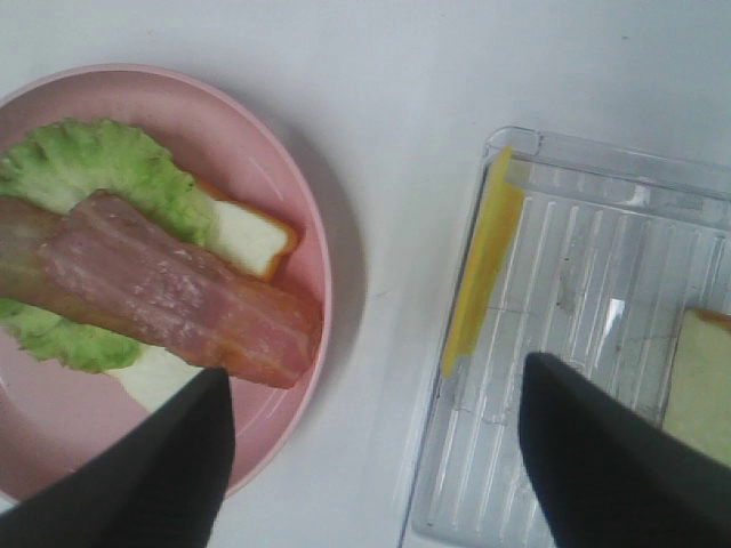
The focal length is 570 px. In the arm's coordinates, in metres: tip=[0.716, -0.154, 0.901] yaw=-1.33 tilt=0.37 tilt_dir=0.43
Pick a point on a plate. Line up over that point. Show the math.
Plate: pixel (62, 416)
Spot straight below the gripper: (382, 319)
Gap right in the image: about -0.157 m
Gap up in the image: about -0.050 m
Image right, in the arm's axes = (cos(yaw), sin(yaw)) = (cos(-1.33), sin(-1.33)) = (0.238, -0.971)
Image up, in the arm's axes = (-sin(yaw), cos(yaw)) = (0.971, 0.238)
Move = gap right * image right + gap up * image up = -0.157 * (0.238, -0.971) + (-0.050) * (0.971, 0.238) = (-0.086, 0.141) m
Goal = tip + move = (0.716, -0.154) + (-0.086, 0.141) = (0.630, -0.013) m
Length of the move = sqrt((-0.086)^2 + 0.141^2) = 0.165 m
Lined up before moving (within 0.02 m)? 0.165 >= 0.02, so no
